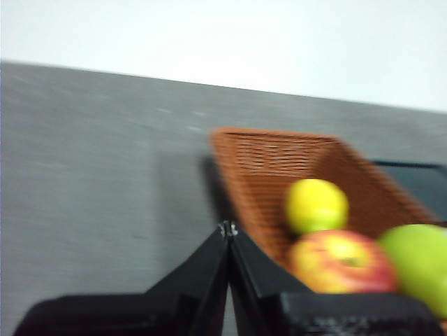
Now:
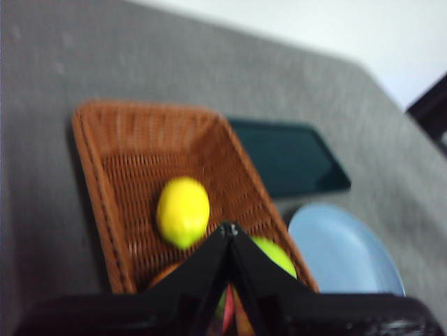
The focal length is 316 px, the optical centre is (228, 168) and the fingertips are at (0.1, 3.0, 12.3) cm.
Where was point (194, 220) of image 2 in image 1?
[325, 207]
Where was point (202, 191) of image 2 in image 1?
[330, 189]
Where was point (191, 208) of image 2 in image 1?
[320, 198]
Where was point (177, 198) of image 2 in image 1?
[303, 191]
